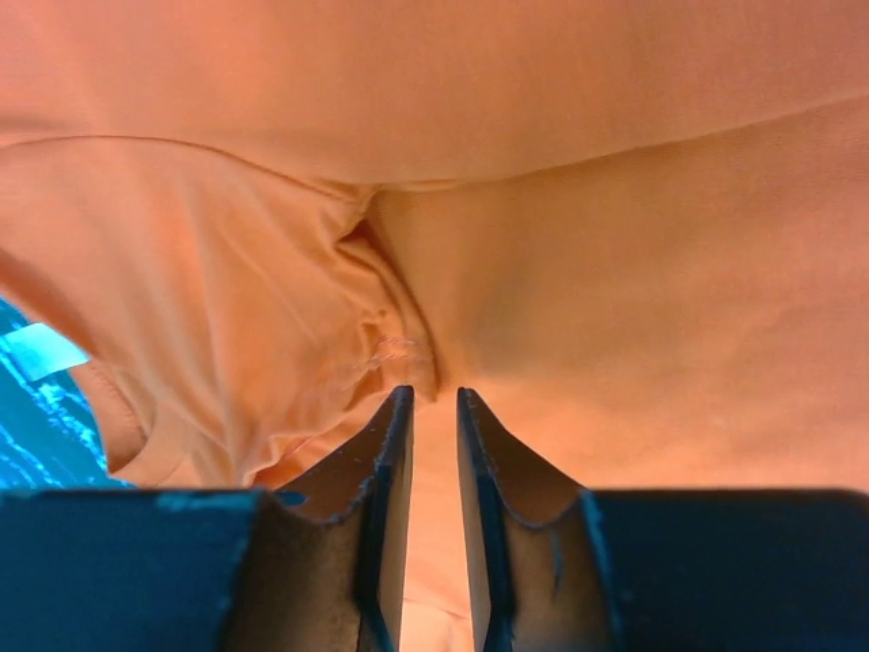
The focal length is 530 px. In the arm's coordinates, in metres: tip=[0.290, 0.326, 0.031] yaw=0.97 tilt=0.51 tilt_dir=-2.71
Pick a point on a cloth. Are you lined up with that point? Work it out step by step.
Cloth: at (584, 211)
Going straight down, the gripper lands at: (461, 361)
Offset right in the image ≈ 0.030 m
Offset up in the image ≈ 0.054 m
Image right, in the arm's axes = (cos(yaw), sin(yaw)) = (cos(0.97), sin(0.97)) = (0.565, 0.825)
Image up, in the arm's axes = (-sin(yaw), cos(yaw)) = (-0.825, 0.565)
Move = offset right * image right + offset up * image up = 0.030 * (0.565, 0.825) + 0.054 * (-0.825, 0.565) = (-0.028, 0.055) m
New position = tip + move = (0.290, 0.326) + (-0.028, 0.055) = (0.262, 0.381) m
Length of the move = sqrt((-0.028)^2 + 0.055^2) = 0.062 m
Lined up (within 0.02 m)? 0.062 >= 0.02, so no
